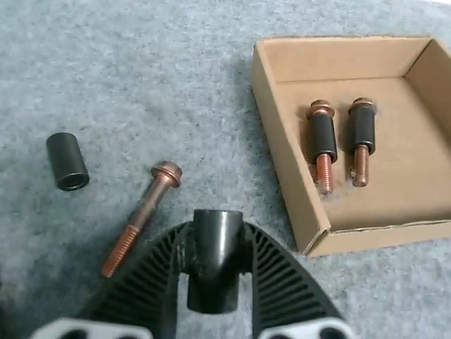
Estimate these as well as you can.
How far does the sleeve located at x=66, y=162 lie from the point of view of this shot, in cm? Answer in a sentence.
The sleeve located at x=66, y=162 has a depth from the camera of 18.8 cm.
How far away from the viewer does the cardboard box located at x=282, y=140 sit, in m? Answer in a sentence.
The z-distance from the camera to the cardboard box located at x=282, y=140 is 0.194 m.
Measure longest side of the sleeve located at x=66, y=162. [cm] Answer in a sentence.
Judging from the image, the sleeve located at x=66, y=162 is about 3.7 cm long.
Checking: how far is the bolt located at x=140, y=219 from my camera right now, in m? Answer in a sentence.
Measured from the camera, the bolt located at x=140, y=219 is 0.180 m away.
